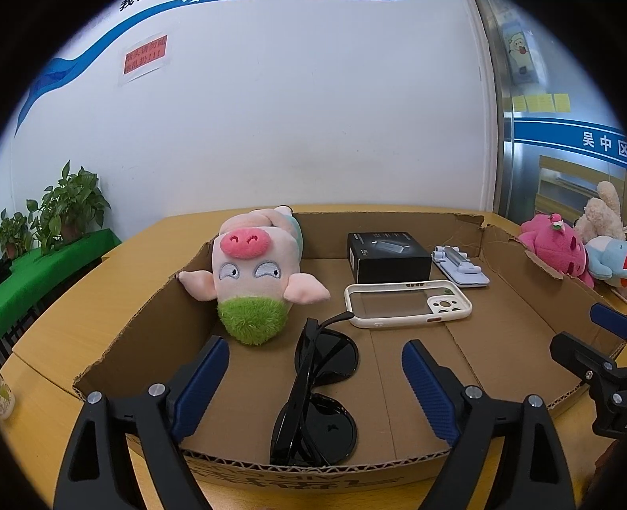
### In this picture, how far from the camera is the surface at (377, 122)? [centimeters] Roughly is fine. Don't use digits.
Seventy-five centimetres

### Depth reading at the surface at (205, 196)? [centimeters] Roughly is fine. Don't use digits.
Eighty-three centimetres

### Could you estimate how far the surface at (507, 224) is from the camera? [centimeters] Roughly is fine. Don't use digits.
Sixty-eight centimetres

